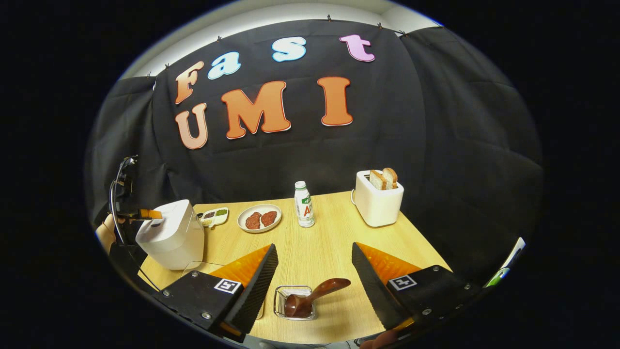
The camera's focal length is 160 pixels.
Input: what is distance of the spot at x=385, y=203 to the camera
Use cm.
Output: approximately 43.2 cm
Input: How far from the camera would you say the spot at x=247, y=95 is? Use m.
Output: approximately 0.644 m
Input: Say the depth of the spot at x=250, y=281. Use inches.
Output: approximately 3.0 in
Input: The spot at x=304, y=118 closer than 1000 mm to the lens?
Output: yes
